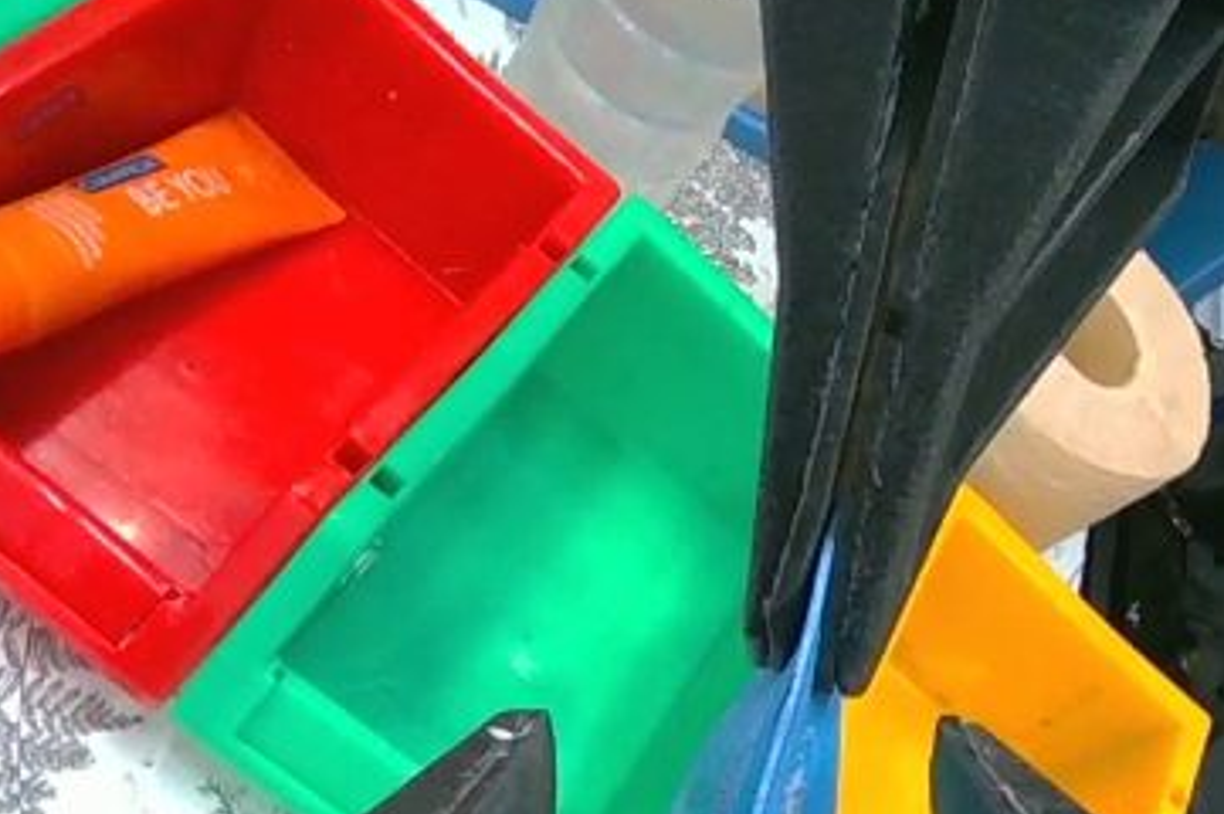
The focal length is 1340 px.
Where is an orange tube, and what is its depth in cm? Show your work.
Position in the image: (38, 266)
Edges: (69, 185), (115, 302)
Size in the image = √((115 - 69)² + (302 - 185)²) = 126 px
Real size ≈ 3.0 cm
Distance = focal length × real size / size in the image = 1340 × 3.0 / 126 = 31.9 cm
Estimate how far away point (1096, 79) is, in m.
0.107
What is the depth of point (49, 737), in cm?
32.0
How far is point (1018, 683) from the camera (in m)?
0.433
